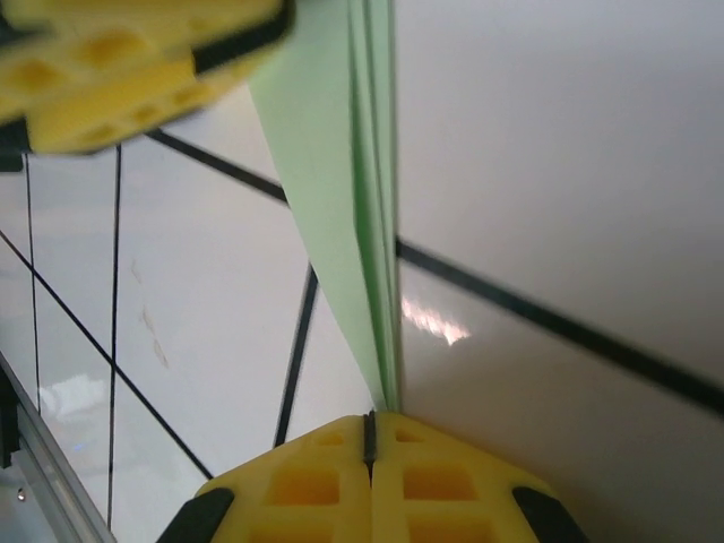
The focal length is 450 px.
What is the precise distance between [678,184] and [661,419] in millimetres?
32

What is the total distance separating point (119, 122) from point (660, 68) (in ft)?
0.336

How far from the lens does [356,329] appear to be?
0.094m

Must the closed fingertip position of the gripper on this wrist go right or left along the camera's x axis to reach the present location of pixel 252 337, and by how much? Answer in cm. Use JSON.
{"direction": "left", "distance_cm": 3.1}

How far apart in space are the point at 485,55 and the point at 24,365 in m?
0.331

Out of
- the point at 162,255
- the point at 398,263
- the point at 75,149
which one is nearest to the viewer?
the point at 398,263

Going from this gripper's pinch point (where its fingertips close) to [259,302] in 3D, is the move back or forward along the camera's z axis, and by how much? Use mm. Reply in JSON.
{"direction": "forward", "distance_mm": 24}

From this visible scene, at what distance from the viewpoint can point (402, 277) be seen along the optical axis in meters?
0.087

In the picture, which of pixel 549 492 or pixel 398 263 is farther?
pixel 398 263

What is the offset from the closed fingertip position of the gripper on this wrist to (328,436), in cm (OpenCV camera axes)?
(-0.8, -0.6, -1.3)

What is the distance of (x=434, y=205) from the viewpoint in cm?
8.0

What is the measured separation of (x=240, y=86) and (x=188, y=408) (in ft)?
0.343

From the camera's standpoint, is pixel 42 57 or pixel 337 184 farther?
pixel 337 184

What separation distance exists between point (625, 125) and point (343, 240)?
0.173 feet

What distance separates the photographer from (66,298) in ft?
0.698

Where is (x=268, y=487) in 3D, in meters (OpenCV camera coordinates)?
(-0.014, 0.031, 0.066)

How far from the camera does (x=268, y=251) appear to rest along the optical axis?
0.365 ft

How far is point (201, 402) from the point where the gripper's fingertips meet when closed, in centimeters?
7.4

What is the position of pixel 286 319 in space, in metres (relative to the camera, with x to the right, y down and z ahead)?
(-0.018, 0.011, 0.111)

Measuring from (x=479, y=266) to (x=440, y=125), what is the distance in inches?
0.99

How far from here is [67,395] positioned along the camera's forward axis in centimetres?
23.5

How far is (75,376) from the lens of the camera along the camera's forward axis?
0.728 feet

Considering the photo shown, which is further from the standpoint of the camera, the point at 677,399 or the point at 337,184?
the point at 337,184

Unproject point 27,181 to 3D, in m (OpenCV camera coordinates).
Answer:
(-0.169, -0.048, 0.224)

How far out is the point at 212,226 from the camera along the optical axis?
12.5 cm

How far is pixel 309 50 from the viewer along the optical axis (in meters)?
0.089

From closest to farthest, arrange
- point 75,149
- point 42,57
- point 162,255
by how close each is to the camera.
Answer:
point 42,57, point 75,149, point 162,255
